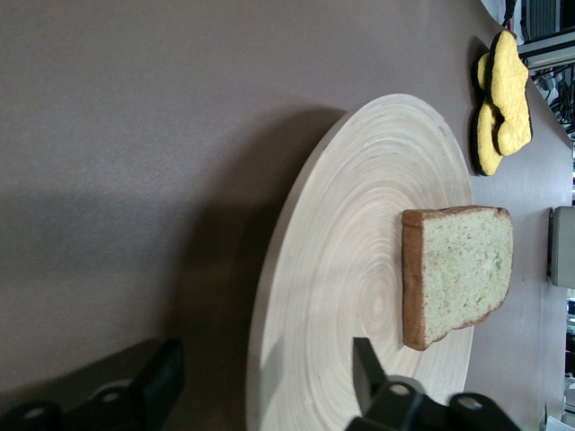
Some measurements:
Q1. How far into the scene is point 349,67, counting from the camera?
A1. around 249 millimeters

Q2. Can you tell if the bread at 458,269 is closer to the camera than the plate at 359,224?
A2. no

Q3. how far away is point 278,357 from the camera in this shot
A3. around 164 millimeters

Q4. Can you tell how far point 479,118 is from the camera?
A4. around 455 millimeters

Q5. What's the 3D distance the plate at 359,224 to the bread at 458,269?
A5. around 126 millimeters

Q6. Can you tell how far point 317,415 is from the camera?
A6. around 198 millimeters

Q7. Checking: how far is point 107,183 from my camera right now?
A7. around 132 millimeters

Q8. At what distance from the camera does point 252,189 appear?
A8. around 185 millimeters

